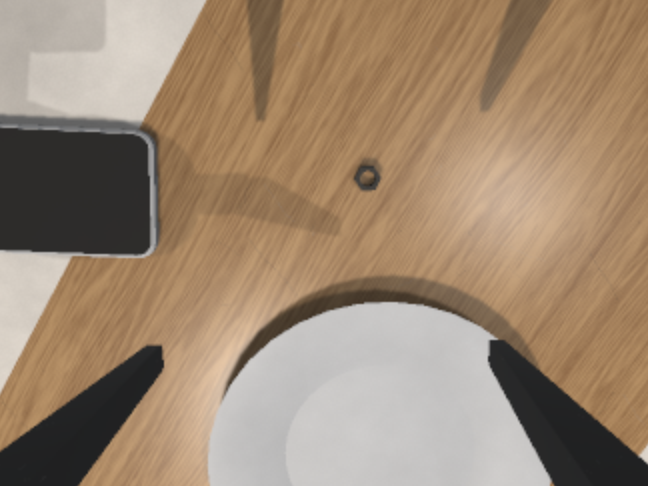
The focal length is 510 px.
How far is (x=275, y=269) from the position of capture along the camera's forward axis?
0.29 m

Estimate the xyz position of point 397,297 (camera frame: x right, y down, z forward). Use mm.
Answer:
(43, 31, 294)

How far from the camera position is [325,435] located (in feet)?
1.02

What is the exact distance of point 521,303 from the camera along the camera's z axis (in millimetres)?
293

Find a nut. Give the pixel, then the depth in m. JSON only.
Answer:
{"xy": [373, 185], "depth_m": 0.273}

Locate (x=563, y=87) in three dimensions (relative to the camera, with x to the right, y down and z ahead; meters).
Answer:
(0.130, -0.084, 0.265)

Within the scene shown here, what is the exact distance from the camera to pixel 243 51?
26.5cm

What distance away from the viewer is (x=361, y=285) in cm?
29.3

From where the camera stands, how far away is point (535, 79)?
26.5 centimetres

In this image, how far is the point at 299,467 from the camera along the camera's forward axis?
315 mm

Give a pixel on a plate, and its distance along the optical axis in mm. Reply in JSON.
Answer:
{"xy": [375, 461], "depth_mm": 313}

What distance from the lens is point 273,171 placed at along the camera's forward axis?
0.28 m

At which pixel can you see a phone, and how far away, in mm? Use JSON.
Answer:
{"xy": [17, 189], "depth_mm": 276}
